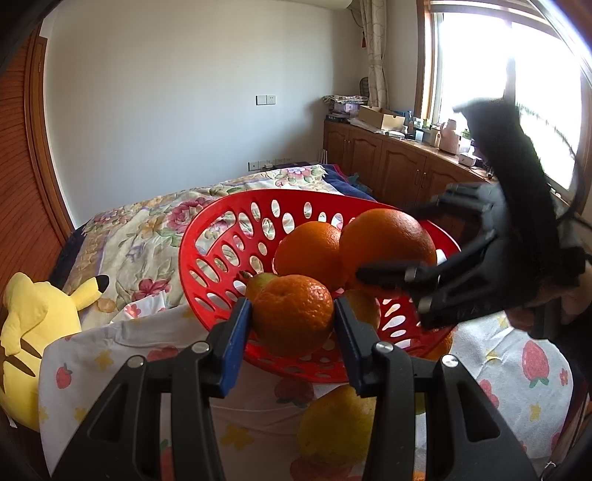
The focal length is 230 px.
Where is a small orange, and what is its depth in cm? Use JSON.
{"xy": [292, 315], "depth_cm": 9.9}
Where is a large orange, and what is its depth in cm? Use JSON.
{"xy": [389, 241], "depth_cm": 15.9}
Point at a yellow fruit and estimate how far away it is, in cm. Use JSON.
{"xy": [333, 426], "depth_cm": 10.4}
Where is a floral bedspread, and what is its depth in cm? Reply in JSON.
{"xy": [148, 229], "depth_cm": 82.2}
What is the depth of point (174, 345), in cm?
19.6
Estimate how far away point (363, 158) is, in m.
1.658
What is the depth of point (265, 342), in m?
0.102
